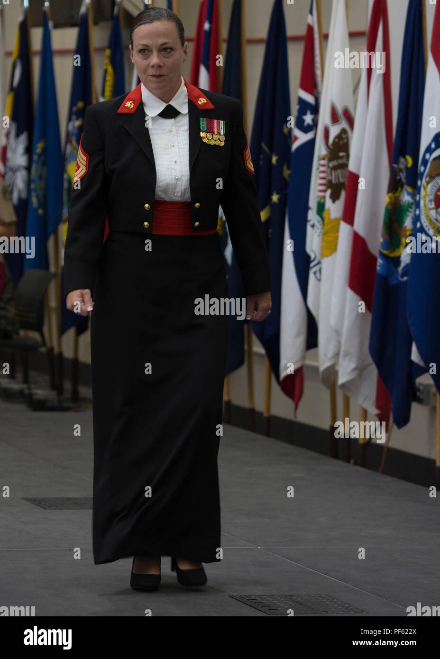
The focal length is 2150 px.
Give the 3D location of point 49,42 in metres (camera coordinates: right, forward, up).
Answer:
(-1.18, 14.81, 1.98)

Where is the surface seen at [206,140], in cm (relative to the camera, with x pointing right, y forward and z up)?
(-4, 608, 53)

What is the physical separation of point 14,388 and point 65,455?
4.53m

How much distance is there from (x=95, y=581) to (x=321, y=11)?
5258 mm

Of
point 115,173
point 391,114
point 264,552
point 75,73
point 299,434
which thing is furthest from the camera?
point 75,73

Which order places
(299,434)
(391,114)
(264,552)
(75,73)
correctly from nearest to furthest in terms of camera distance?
(264,552), (391,114), (299,434), (75,73)

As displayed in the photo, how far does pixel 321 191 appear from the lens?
10503mm

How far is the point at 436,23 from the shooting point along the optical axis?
8.96 meters

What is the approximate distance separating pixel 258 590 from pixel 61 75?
11.2 meters

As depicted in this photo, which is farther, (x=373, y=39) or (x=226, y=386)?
(x=226, y=386)

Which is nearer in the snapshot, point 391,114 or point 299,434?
point 391,114

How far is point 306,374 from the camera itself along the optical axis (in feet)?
39.8

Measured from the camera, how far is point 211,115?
616cm

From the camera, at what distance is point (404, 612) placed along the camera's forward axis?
233 inches

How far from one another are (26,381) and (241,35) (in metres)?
3.29

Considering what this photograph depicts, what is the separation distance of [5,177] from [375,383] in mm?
6264

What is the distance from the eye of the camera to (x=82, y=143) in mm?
6039

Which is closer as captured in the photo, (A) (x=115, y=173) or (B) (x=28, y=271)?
(A) (x=115, y=173)

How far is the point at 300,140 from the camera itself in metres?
10.8

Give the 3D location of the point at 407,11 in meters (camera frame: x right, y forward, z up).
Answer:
(0.82, 9.41, 1.39)

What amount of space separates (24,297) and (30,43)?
2172mm

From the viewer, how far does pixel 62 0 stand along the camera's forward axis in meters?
16.6

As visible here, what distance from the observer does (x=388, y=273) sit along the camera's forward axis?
376 inches
